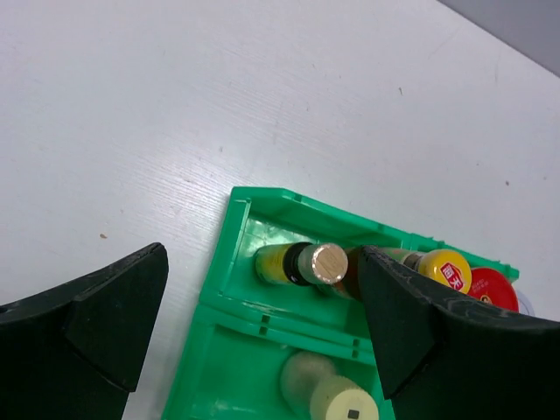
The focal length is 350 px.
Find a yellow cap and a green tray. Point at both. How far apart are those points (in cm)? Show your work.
Yellow cap: at (444, 266), depth ≈ 21.7 cm
Green tray: at (234, 358), depth ≈ 35.4 cm
Offset across the image ≈ 18.9 cm
Depth offset = 35.4 - 21.7 = 13.7 cm
Straight-line distance = sqrt(offset across the image^2 + depth offset^2) = sqrt(18.9^2 + 13.7^2) = 23.3 cm
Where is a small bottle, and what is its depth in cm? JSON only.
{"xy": [300, 262], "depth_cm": 24.8}
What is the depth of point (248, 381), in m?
0.355
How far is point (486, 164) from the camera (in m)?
0.483
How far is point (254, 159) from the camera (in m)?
0.393
